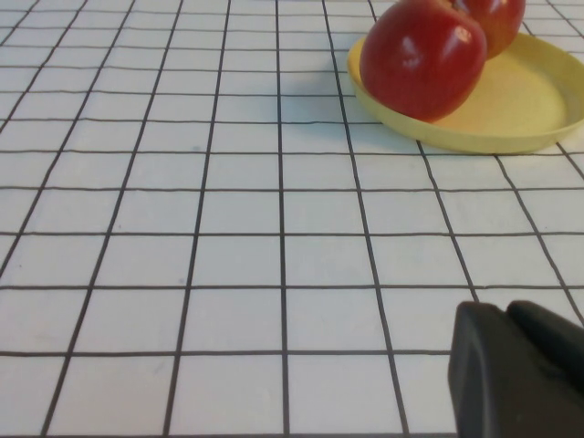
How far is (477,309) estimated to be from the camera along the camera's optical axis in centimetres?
10.6

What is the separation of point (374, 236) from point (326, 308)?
0.06 metres

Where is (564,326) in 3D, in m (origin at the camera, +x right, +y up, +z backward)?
(0.048, -0.018, -0.097)

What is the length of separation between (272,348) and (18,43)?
1.319 ft

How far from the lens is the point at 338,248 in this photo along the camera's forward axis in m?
0.30

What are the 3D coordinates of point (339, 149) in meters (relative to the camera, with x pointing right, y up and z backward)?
(0.035, 0.052, -0.374)

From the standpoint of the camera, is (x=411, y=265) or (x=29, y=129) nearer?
(x=411, y=265)

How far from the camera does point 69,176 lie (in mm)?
353

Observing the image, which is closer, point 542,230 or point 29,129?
point 542,230

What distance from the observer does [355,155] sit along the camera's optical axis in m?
0.37

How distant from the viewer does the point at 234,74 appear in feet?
1.49

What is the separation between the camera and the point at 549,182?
1.134 feet

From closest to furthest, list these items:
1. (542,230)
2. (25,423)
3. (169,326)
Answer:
(25,423)
(169,326)
(542,230)

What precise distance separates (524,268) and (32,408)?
24.6 centimetres

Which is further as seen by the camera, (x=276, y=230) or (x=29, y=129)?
(x=29, y=129)

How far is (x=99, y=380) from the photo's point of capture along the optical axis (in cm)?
24.6

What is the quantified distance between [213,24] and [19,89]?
7.38 inches

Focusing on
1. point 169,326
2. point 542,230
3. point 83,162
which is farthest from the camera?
point 83,162

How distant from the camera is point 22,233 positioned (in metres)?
0.31

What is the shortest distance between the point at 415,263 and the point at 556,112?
190 mm

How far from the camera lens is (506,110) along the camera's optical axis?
1.324ft

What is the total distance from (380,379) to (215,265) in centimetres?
10.6

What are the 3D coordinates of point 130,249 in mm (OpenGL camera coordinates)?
(-87, -13, -305)
